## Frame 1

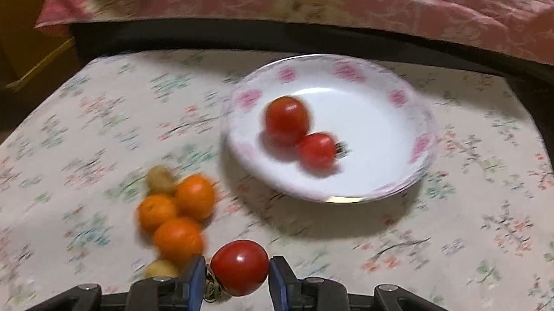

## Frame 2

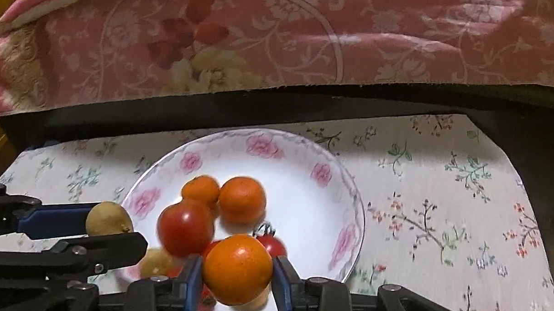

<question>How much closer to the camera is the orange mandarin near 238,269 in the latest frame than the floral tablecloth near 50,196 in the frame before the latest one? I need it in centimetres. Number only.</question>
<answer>15.2</answer>
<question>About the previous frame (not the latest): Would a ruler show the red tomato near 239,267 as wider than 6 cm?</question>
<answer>no</answer>
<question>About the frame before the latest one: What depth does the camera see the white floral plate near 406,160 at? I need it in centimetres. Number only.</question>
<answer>25.6</answer>
